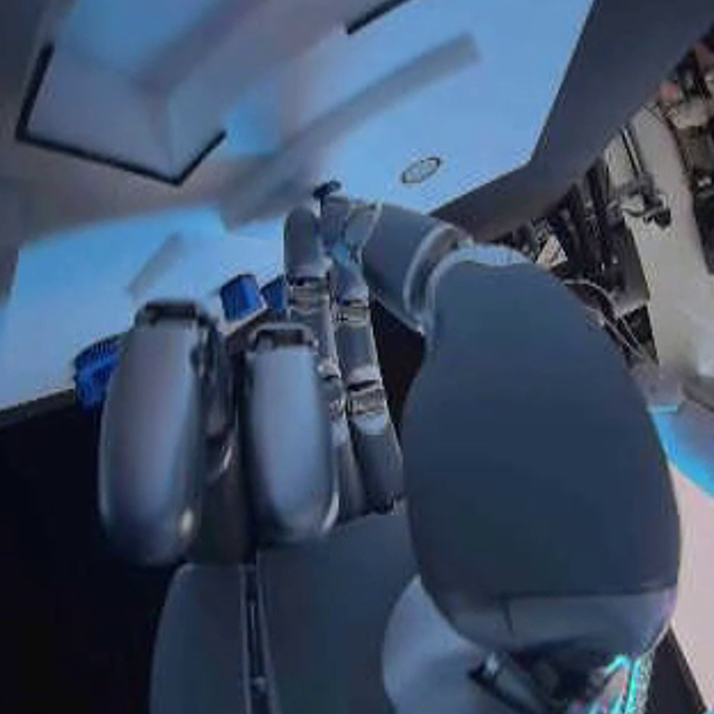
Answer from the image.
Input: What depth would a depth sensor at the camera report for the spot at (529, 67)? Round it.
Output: about 9 cm
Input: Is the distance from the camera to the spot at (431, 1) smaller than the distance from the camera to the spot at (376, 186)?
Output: yes
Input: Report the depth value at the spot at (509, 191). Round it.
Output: about 27 cm
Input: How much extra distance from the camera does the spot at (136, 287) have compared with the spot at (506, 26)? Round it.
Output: about 7 cm
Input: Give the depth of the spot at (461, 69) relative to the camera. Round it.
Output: about 9 cm
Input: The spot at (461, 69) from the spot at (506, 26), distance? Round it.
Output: about 2 cm
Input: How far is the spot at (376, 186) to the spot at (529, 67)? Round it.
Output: about 9 cm
